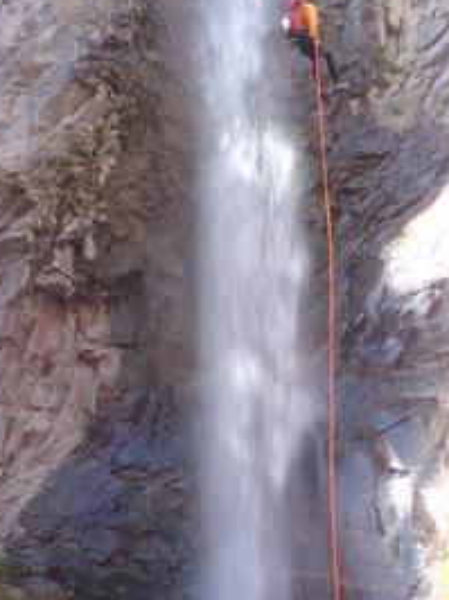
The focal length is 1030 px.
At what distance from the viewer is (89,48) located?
1250 centimetres

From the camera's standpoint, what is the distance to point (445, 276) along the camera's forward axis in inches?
376

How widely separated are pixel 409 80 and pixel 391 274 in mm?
3006

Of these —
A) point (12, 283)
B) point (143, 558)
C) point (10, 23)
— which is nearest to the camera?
point (143, 558)

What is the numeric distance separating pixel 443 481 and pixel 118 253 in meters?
4.78

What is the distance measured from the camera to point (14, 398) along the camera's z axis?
1051 centimetres

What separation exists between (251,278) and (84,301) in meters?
1.95

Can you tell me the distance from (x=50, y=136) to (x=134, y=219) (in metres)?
1.30

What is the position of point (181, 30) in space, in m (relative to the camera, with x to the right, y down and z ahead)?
(-0.56, -3.47, 13.99)

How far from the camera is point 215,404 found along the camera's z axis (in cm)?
1069

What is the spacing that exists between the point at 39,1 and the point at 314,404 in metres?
6.36

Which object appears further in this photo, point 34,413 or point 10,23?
point 10,23

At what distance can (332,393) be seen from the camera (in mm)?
10070

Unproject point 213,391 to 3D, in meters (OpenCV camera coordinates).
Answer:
(-0.12, 0.96, 10.81)

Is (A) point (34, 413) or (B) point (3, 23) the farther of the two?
(B) point (3, 23)

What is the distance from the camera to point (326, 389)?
33.6 feet

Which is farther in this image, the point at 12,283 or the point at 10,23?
the point at 10,23

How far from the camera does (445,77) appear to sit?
1161 centimetres

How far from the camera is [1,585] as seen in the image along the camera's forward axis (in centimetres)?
759

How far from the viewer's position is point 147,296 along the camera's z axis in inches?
447

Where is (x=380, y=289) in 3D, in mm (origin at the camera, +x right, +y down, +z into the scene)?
(1545, -89, 10342)

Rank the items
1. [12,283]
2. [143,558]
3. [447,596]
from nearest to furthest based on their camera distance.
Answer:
[447,596] → [143,558] → [12,283]

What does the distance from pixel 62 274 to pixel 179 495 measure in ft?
9.21
